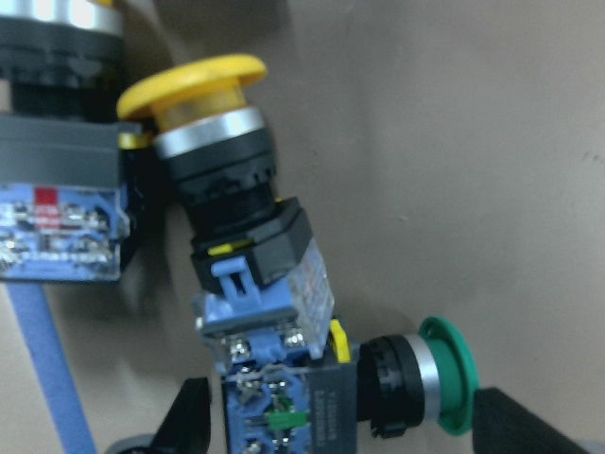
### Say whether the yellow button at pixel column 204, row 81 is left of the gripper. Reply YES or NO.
YES

